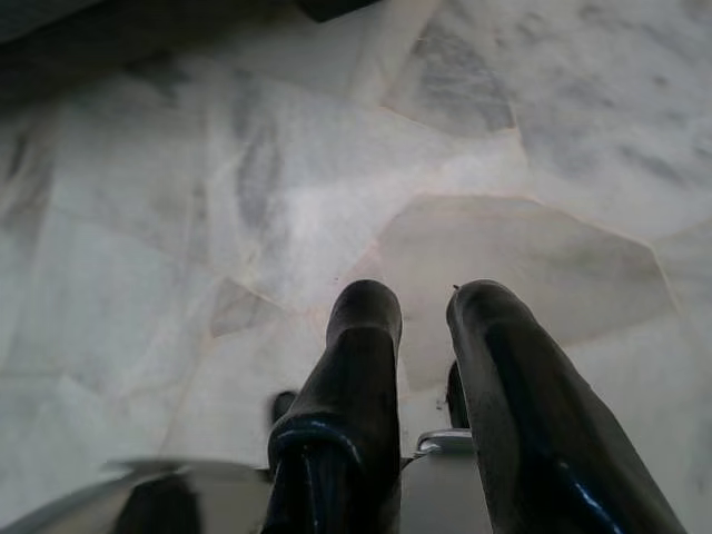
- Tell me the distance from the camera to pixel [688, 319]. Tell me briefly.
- 544 millimeters from the camera.
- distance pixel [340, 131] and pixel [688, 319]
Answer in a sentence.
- I get 519 millimeters.
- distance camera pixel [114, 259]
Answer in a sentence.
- The depth is 799 millimeters.
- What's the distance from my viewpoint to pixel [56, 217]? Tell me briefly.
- 855 millimeters.
